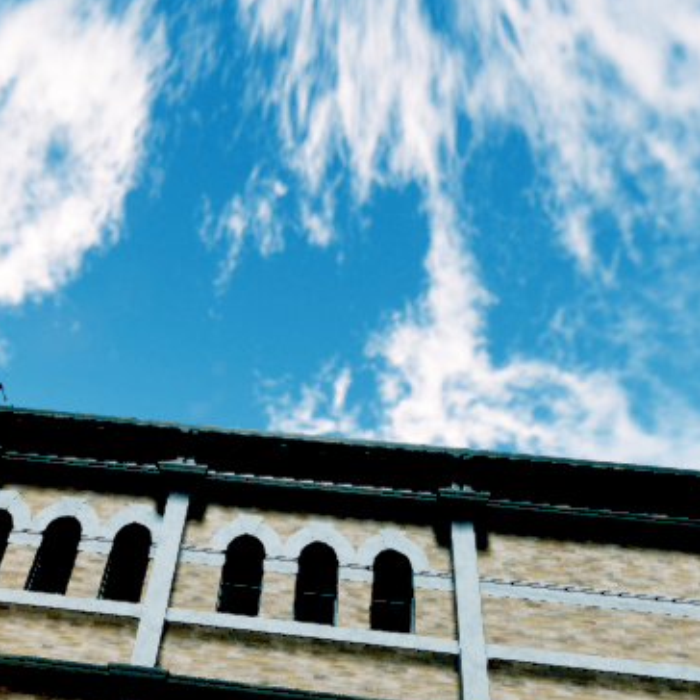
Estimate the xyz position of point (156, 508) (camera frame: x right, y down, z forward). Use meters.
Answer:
(-2.72, 2.30, 8.09)

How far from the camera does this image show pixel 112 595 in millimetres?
7307

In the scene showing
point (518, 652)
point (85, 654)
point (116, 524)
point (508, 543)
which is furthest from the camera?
point (508, 543)

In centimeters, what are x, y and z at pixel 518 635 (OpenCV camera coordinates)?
(206, 363, 755)

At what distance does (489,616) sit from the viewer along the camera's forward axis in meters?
7.67

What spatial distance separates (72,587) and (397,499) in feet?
14.9

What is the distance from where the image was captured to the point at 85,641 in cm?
670

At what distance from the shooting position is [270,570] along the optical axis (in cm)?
767

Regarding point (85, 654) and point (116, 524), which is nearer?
point (85, 654)

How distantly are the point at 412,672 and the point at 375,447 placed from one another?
3.05m

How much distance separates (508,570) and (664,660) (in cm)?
199

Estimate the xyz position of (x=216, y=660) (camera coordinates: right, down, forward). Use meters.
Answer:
(-1.60, 3.81, 6.78)

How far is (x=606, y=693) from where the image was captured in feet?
23.7

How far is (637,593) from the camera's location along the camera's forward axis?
26.7 feet

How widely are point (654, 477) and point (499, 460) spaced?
2162 millimetres

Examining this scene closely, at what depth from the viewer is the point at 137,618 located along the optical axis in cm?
697

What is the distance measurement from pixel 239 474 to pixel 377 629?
2870mm

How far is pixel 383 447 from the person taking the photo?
29.0 ft

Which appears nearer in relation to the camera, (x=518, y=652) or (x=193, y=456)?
(x=518, y=652)

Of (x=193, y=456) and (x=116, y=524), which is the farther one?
(x=193, y=456)

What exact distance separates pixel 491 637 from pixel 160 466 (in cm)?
486

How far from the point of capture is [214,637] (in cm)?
697

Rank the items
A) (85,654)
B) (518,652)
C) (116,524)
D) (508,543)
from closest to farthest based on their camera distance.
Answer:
(85,654) < (518,652) < (116,524) < (508,543)
